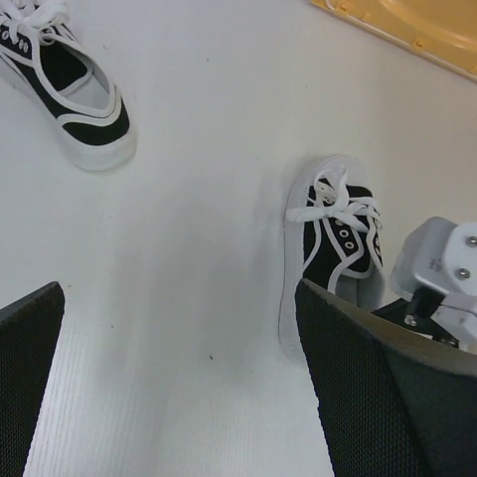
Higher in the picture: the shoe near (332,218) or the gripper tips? the shoe near (332,218)
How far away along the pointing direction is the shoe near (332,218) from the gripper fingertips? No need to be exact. 20 cm
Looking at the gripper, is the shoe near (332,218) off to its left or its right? right
